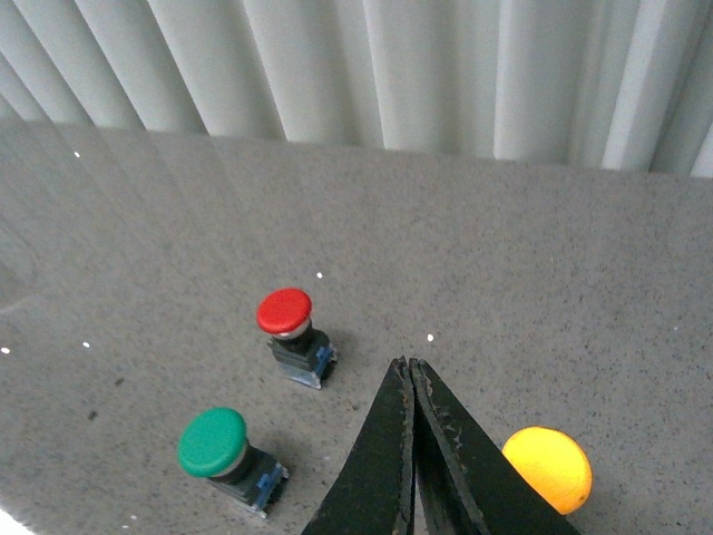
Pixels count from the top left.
the surface at (651, 57) z distance from camera (centimetres):
39.3
camera range to the yellow button at (548, 469) (centimetres):
19.9
how much farther the surface at (159, 268) is than the surface at (301, 418) (centimetres):
16.0
excess range of the surface at (149, 233) relative to the surface at (232, 387) (centimetres):
18.0
dist the surface at (232, 387) to the yellow button at (548, 469) (centimetres):
24.1
direct distance the surface at (651, 57)–the surface at (314, 242) (centimetres):
35.4
estimated depth of the surface at (314, 242) (centimetres):
46.2
